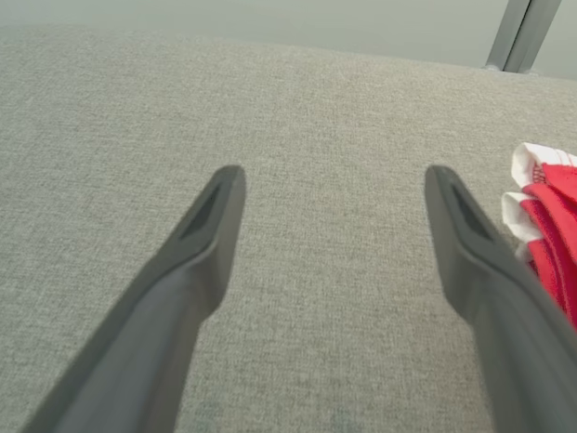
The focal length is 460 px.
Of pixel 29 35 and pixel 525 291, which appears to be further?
pixel 29 35

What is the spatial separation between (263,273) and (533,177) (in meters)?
0.123

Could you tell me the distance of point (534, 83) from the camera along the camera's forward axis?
372mm

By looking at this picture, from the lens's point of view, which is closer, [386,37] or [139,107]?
[139,107]

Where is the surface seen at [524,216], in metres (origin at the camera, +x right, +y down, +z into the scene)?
(0.090, 0.000, 0.168)

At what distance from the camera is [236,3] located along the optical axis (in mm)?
628

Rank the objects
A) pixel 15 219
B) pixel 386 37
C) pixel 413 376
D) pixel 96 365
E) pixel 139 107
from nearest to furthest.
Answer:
pixel 96 365 < pixel 413 376 < pixel 15 219 < pixel 139 107 < pixel 386 37

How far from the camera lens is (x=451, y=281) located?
0.285 ft

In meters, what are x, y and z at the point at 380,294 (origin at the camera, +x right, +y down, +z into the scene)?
(0.040, 0.033, 0.201)

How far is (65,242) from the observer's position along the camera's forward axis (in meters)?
0.212

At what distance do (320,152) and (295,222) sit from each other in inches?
2.25

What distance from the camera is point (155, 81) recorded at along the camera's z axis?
0.314 metres

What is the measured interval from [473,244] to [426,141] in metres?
0.209

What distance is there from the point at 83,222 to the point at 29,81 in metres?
0.153

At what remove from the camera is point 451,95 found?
0.330 metres

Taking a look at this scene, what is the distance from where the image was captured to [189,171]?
24.6cm

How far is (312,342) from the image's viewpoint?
185 mm

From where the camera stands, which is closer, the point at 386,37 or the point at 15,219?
the point at 15,219

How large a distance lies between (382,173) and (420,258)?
0.198 feet

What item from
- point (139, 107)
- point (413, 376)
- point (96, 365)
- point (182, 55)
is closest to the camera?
point (96, 365)

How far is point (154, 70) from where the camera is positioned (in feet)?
1.067

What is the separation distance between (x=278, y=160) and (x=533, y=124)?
0.188 meters

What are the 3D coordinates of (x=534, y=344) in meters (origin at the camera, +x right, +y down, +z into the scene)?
(0.036, 0.019, 0.067)
